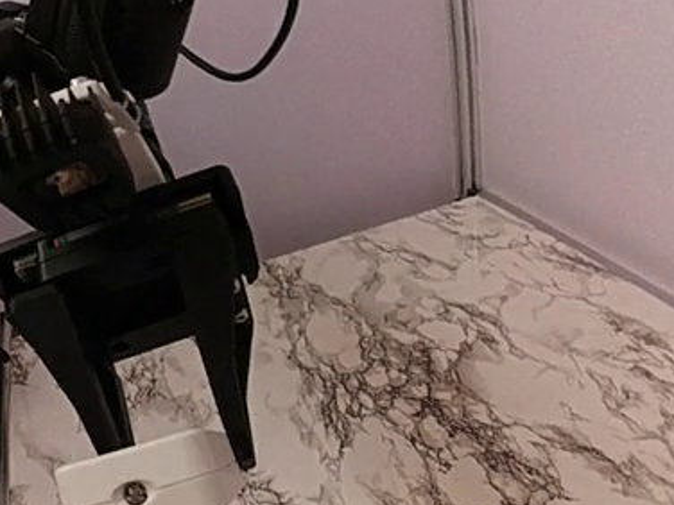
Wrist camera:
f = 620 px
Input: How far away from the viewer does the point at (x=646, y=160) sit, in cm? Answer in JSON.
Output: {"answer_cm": 66.7}
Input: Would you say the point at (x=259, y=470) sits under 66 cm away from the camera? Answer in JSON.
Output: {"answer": true}
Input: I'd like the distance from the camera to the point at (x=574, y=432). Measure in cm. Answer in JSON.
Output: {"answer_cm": 49.5}
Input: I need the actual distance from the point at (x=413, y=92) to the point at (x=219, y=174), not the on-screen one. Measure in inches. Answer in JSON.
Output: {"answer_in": 29.5}
